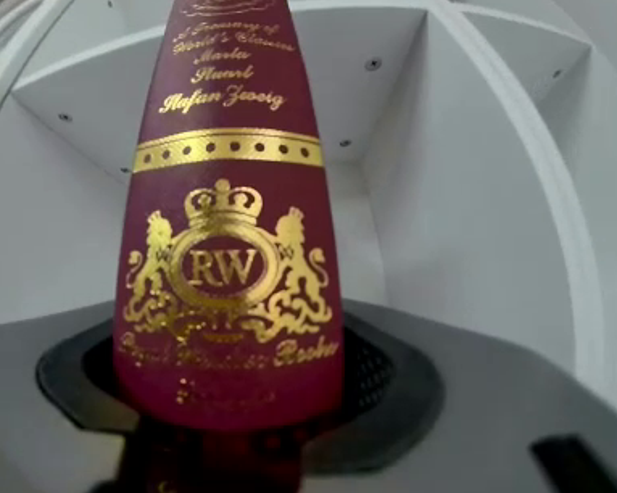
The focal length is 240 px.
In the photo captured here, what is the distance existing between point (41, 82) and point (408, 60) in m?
0.344

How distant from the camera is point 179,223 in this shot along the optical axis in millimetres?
57

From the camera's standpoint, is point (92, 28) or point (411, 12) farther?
point (92, 28)

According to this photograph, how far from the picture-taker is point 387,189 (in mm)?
301

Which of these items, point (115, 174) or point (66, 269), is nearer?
point (66, 269)

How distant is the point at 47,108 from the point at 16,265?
16.3 centimetres

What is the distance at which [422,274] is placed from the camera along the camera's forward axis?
0.855 feet

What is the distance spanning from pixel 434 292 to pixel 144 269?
0.251 m

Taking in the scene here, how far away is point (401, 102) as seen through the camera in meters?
0.216

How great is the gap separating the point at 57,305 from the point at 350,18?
39.3 centimetres

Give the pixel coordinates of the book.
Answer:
(226,240)

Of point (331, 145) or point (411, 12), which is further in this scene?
point (331, 145)

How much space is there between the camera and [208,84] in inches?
2.36

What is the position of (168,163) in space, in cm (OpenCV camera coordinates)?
(-3.9, -2.2, 5.7)

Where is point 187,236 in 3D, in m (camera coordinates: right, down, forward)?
(-0.031, -0.002, 0.058)

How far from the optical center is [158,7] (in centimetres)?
23.3

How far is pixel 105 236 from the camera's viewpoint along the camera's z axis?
0.264m

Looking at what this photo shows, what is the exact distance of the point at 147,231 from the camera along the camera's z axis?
0.185 ft
